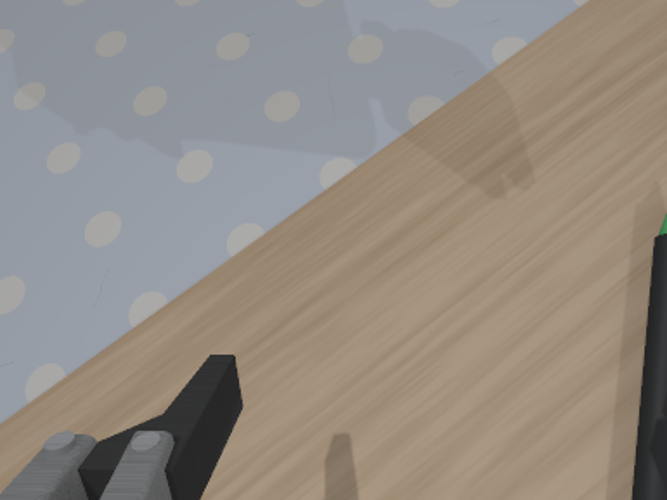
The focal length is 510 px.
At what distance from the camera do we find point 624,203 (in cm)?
18.6

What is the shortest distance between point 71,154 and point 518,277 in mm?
219

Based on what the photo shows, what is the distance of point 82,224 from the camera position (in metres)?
0.252

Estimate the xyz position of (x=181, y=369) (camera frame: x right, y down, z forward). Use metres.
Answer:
(-0.058, 0.048, 0.211)

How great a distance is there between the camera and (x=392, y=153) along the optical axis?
22.2cm

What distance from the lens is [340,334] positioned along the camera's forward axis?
19.8 centimetres

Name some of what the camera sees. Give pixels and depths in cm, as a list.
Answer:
- marker [654,386]: 15.1 cm

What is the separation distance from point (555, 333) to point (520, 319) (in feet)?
0.044

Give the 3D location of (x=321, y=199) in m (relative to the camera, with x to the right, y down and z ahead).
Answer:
(-0.004, -0.021, 0.223)

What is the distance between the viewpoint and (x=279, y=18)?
269 millimetres

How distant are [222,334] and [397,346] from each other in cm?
7.1

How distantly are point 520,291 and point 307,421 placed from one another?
0.306 ft

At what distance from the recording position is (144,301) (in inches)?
8.98

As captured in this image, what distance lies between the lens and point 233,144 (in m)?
0.247

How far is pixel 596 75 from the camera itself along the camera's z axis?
8.23 inches
